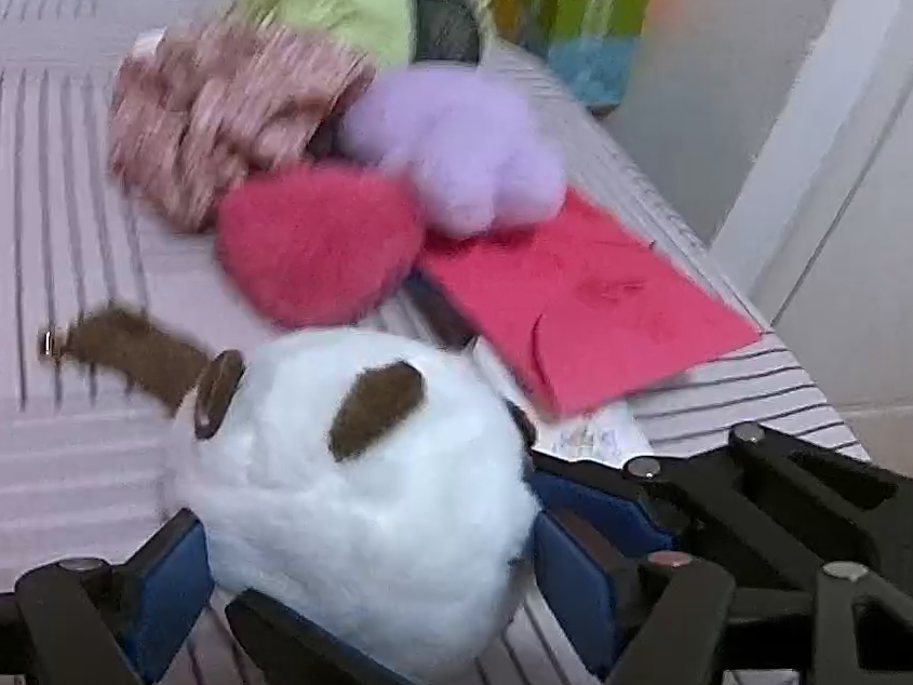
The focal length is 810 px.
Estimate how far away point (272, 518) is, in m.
0.143
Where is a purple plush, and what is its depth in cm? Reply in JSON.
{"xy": [452, 146], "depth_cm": 25.8}
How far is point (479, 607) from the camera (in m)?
0.144
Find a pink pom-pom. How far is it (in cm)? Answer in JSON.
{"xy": [319, 243], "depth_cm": 25.0}
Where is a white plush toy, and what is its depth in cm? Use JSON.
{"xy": [354, 502], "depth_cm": 14.1}
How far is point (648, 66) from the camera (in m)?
0.784
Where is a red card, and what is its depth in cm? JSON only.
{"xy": [585, 297], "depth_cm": 25.5}
